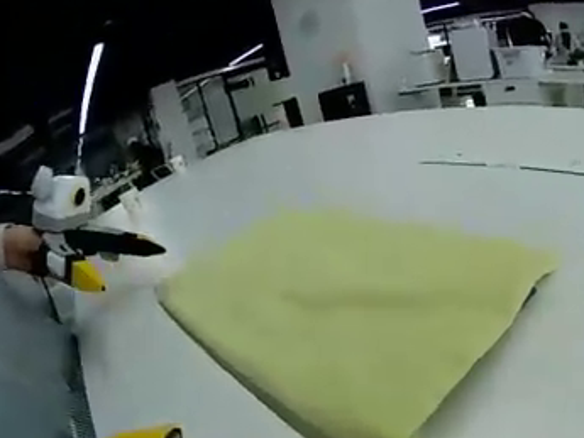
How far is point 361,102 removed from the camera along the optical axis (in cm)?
266.1

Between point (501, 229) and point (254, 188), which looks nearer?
point (501, 229)

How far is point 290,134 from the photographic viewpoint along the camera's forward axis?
152.2 centimetres

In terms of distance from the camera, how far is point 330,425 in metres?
0.166

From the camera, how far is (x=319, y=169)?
28.05 inches

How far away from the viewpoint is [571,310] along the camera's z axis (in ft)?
0.553

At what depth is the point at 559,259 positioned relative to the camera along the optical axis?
0.713 ft

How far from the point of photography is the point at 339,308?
0.853 ft

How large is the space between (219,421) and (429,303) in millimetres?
162

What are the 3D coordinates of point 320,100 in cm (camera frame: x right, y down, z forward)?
(20.4, -100.4, 291.5)

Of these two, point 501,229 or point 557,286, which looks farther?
point 501,229

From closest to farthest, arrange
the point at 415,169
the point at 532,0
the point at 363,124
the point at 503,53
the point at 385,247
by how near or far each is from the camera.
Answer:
the point at 385,247 → the point at 415,169 → the point at 363,124 → the point at 503,53 → the point at 532,0

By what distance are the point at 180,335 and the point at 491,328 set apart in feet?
0.855

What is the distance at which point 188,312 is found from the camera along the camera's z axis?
13.32 inches

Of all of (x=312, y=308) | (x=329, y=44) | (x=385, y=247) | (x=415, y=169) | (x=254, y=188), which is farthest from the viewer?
(x=329, y=44)

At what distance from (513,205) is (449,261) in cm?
13.0

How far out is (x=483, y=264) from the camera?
24.4 centimetres

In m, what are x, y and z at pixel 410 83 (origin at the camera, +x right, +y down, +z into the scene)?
(0.850, -1.069, 2.512)

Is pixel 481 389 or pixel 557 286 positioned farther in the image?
pixel 557 286

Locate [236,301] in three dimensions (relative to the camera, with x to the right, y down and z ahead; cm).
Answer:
(-5.4, 7.5, 32.5)

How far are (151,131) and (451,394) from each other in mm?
6630

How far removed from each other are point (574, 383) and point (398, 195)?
344 millimetres

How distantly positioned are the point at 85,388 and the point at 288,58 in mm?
3424
